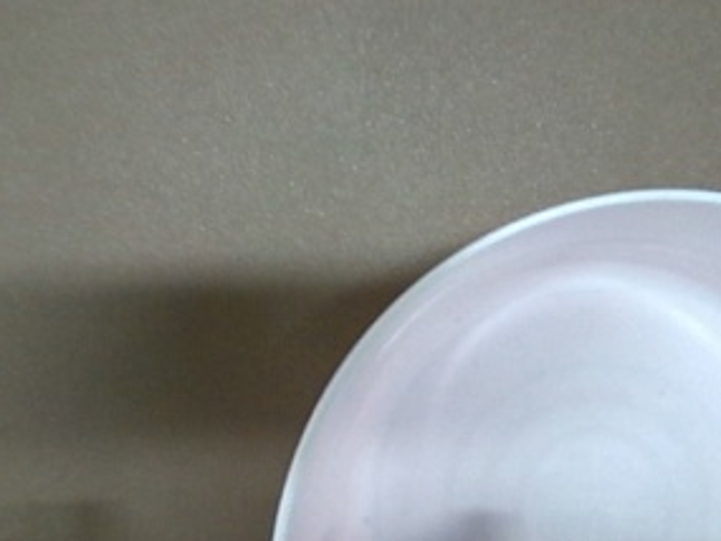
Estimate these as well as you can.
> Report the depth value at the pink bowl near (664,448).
19.0cm
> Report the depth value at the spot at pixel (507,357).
18.7cm
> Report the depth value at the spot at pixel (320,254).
18.8cm
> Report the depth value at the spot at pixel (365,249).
18.8cm
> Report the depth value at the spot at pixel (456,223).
18.9cm
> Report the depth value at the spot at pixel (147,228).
18.6cm
